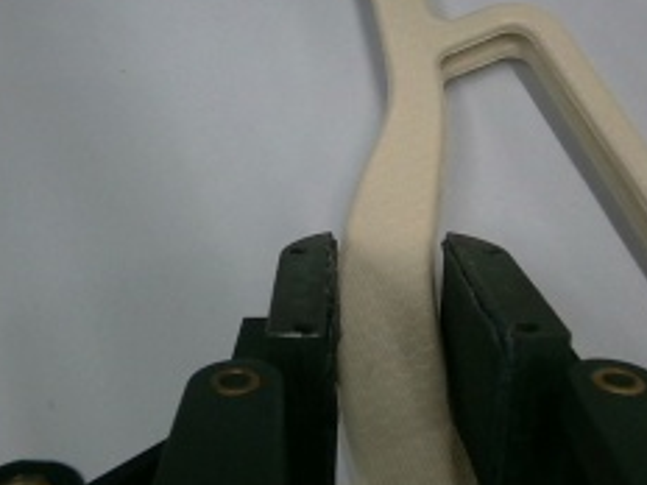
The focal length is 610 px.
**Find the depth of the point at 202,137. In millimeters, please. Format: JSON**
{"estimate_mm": 131}

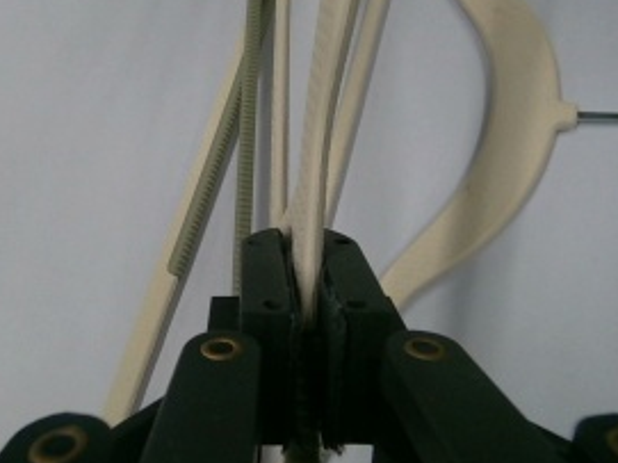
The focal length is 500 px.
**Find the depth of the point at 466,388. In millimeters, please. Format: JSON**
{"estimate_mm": 66}

